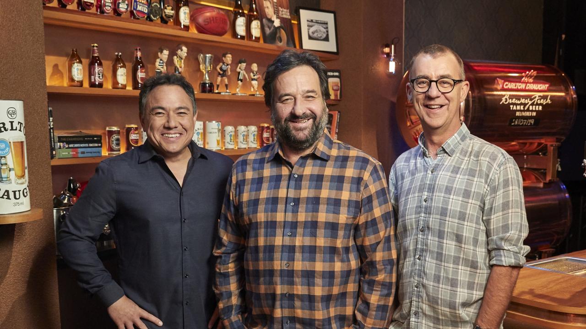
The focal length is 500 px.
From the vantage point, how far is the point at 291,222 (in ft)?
5.14

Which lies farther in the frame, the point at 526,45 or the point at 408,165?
the point at 526,45

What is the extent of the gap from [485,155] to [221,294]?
3.28 feet

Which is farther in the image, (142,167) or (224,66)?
(224,66)

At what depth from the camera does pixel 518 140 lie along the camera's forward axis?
4223mm

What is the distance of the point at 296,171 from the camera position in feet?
5.31

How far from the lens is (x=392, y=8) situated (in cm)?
463

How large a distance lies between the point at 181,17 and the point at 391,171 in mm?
2161

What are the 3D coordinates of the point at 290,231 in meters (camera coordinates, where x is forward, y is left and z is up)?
(1.56, 0.01, -0.21)

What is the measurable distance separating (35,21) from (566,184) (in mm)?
5316

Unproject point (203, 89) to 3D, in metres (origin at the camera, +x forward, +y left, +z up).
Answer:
(3.65, 0.65, 0.55)

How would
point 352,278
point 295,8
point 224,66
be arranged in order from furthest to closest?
point 295,8
point 224,66
point 352,278

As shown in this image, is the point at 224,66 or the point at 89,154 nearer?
the point at 89,154

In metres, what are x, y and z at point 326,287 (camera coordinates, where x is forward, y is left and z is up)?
(1.52, -0.10, -0.38)

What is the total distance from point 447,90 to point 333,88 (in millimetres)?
2902

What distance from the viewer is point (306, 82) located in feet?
5.28

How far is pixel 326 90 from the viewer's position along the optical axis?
5.57 ft

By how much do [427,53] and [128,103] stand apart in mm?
2364

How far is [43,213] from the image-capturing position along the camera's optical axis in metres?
1.99

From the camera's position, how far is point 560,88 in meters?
4.30

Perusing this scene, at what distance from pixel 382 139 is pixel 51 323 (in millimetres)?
3372

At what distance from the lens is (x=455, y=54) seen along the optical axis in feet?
5.65

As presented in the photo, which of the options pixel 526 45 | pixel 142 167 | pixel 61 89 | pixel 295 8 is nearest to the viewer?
pixel 142 167
